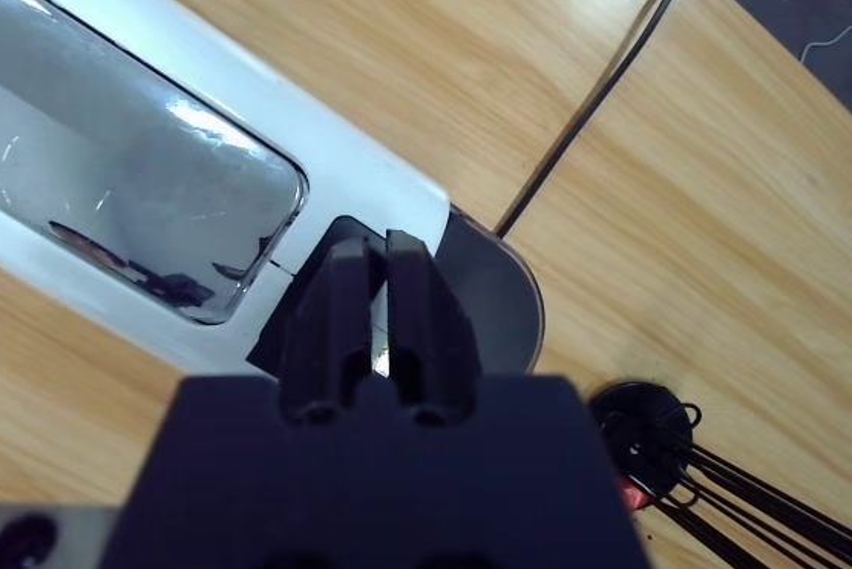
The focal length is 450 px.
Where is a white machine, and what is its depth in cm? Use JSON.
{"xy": [83, 132], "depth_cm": 11.3}
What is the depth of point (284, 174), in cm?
12.1
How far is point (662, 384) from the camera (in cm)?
38.4
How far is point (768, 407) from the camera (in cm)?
40.0
